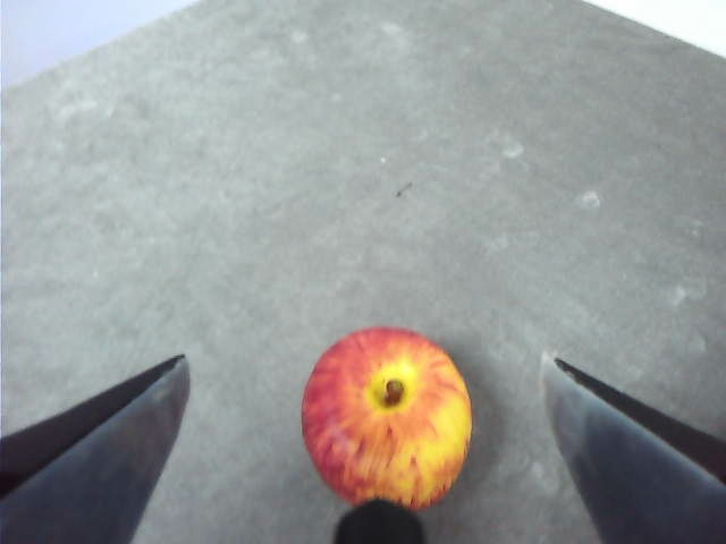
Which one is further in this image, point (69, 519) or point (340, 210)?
point (340, 210)

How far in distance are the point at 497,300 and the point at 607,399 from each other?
0.607ft

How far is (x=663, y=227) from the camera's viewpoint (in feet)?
1.009

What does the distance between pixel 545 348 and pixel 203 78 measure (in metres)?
0.350

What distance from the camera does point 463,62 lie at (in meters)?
0.421

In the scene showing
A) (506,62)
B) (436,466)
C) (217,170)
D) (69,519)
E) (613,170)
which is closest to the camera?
(69,519)

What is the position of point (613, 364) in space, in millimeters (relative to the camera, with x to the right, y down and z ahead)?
(123, 48, 262)

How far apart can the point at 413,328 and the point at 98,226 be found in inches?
8.85

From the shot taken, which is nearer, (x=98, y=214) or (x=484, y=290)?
(x=484, y=290)

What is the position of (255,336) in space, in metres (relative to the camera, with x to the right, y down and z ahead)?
(-0.066, 0.037, 0.290)

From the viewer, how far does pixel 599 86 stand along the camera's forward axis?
387mm

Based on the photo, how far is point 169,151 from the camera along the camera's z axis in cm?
38.3

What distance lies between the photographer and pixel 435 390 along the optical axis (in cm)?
19.8

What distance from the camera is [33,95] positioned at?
437 mm

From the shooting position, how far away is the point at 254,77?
1.409 feet

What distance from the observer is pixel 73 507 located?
8.4 cm

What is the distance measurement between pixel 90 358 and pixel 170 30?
337 millimetres

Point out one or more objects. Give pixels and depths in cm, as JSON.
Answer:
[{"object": "apple", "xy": [387, 414], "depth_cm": 19.4}]
